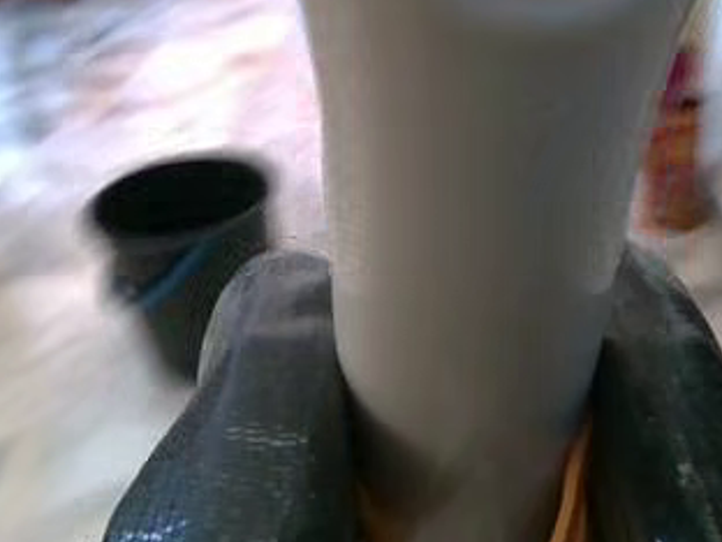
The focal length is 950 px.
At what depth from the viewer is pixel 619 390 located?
0.073m

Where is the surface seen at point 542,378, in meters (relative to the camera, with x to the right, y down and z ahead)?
(0.013, 0.008, 0.069)

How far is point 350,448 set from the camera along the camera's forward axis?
0.070 meters

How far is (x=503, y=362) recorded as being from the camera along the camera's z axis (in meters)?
0.066

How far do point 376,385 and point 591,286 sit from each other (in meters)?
0.017

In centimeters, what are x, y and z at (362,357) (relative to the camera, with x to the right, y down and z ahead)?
(0.0, 0.6, 7.1)

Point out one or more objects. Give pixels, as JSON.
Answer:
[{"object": "broom handle", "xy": [487, 167]}]

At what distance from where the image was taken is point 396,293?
0.216ft

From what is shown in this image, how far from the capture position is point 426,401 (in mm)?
69

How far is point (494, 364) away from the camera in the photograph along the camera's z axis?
0.218 feet

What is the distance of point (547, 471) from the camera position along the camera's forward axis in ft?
0.245

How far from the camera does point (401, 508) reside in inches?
2.94
